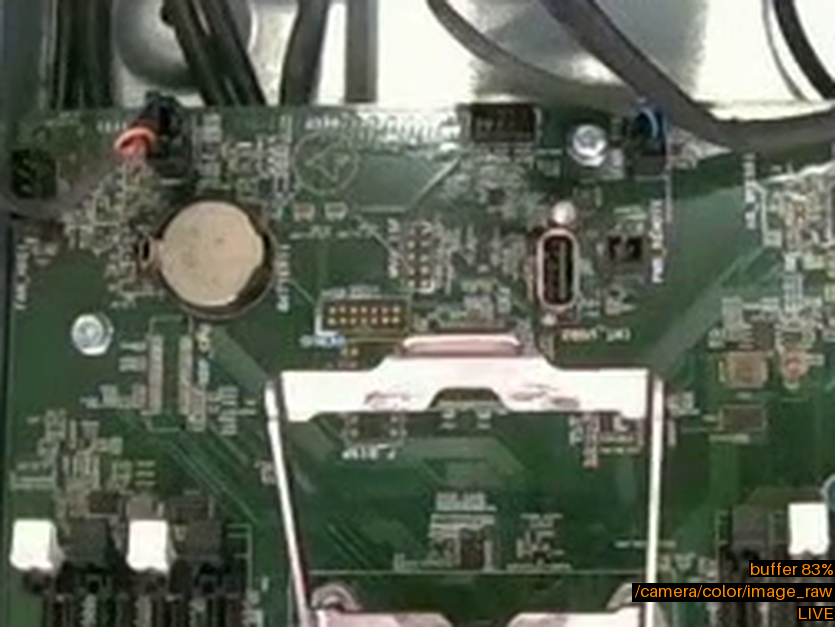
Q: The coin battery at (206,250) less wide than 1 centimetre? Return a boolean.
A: False
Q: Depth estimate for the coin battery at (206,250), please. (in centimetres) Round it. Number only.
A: 24
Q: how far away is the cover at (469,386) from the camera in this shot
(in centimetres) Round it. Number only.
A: 25
